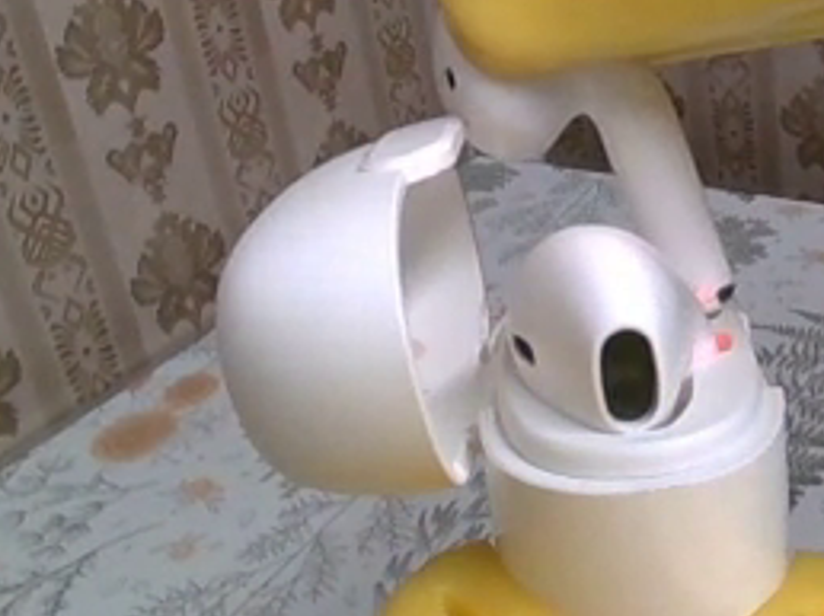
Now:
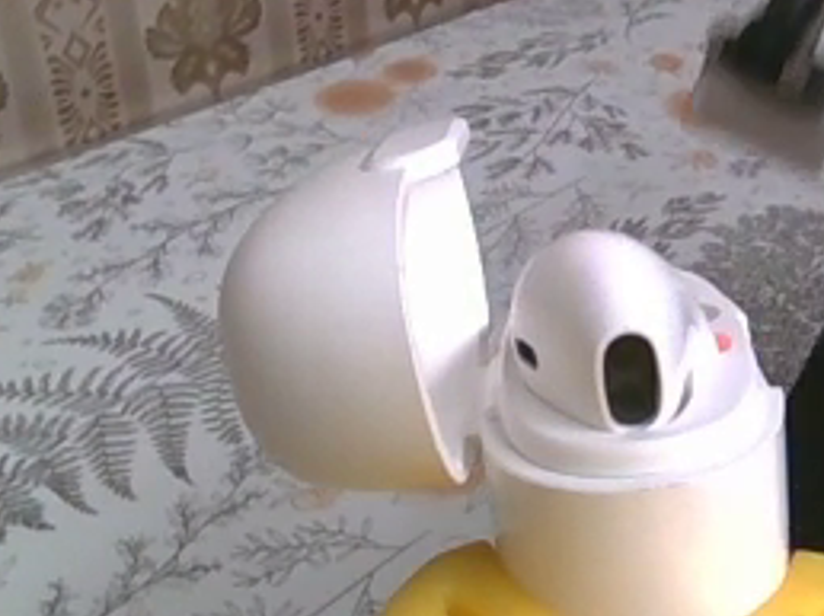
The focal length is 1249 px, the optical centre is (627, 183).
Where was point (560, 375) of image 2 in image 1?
moved
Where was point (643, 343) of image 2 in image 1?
moved
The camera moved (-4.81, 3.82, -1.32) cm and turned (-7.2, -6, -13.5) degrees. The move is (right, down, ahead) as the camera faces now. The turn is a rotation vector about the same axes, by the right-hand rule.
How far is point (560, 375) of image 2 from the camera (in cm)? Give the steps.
Match in image 1: it moved, so can't triangulate
Depth ≈ 7.8 cm
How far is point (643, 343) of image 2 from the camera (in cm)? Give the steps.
Match in image 1: it moved, so can't triangulate
Depth ≈ 7.8 cm
